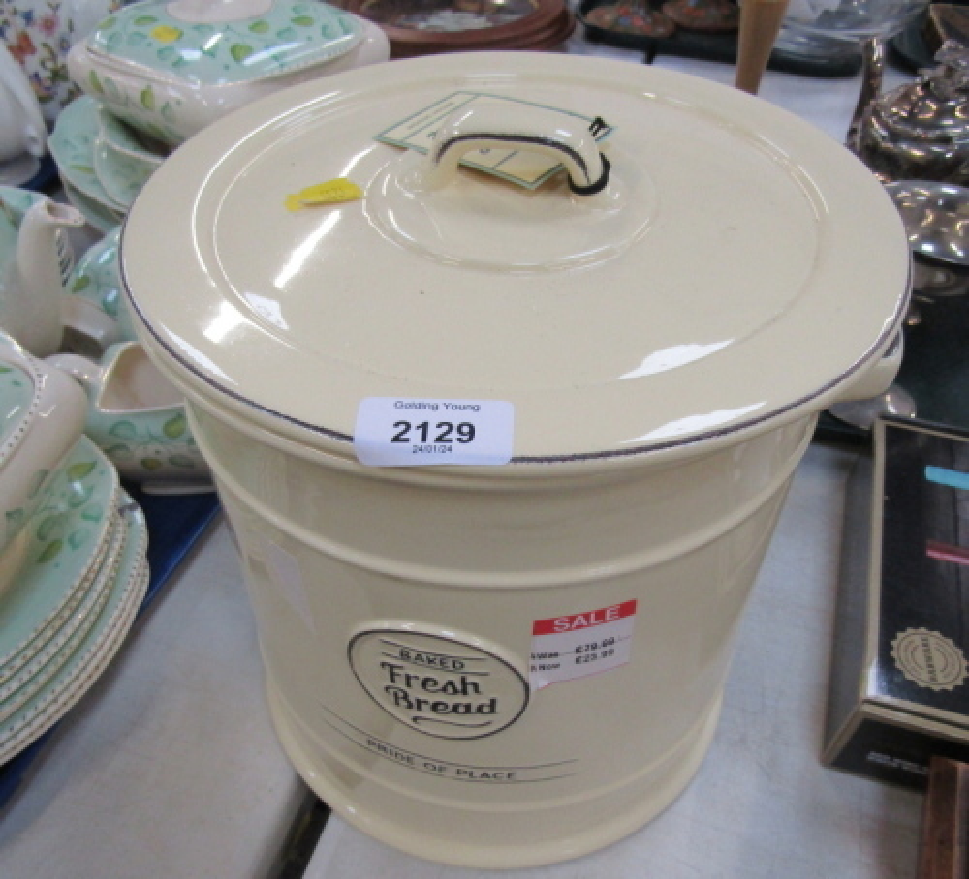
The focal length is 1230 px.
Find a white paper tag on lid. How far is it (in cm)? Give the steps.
Pixel: (433, 432)
Opposite edges: (355, 432), (512, 432)
Span in the image = 512 - 355 = 157 px
Physical span ≈ 5.5 cm
Distance = focal length × physical span / span in the image = 1230 × 5.5 / 157 = 43.1 cm
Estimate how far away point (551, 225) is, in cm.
51.6
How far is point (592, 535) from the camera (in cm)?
46.4
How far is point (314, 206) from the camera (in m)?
0.53
